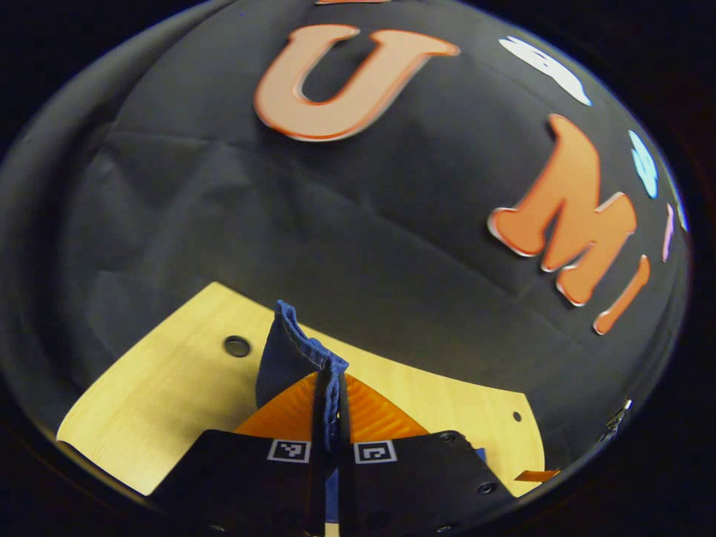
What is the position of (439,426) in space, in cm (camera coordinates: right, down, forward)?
(17.8, 35.6, 36.2)

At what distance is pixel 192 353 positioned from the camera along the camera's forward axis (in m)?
0.285

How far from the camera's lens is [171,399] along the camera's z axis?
0.196 m

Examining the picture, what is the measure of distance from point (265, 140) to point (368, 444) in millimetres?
358

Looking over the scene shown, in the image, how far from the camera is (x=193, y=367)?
0.874 ft

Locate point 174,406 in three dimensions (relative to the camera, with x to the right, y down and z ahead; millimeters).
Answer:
(-232, 207, 189)

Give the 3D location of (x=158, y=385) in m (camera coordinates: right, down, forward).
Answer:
(-0.266, 0.183, 0.201)

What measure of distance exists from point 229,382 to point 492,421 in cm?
61.0

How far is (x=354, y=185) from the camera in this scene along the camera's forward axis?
284 millimetres

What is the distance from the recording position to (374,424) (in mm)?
74

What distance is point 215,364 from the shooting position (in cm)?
29.5

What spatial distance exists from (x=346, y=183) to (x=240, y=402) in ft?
1.216

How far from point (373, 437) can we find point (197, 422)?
287 mm

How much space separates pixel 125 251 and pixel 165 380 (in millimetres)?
299

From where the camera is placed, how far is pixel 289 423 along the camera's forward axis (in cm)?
7.2

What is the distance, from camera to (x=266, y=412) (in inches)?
3.09

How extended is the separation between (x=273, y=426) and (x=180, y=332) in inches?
14.12

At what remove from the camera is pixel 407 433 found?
6.7 centimetres
